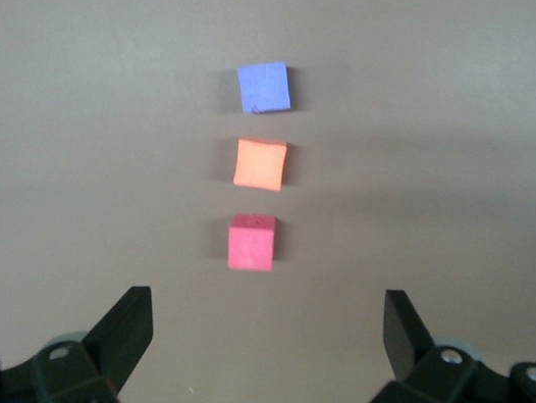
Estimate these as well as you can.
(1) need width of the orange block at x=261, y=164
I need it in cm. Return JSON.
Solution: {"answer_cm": 6.7}
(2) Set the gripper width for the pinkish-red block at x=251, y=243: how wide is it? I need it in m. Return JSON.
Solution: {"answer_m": 0.064}
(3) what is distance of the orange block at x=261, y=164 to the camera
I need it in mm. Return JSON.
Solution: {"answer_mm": 540}
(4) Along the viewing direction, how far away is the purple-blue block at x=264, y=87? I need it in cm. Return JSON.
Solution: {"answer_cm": 50.7}
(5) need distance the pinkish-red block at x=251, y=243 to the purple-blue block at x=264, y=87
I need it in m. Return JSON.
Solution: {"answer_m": 0.211}
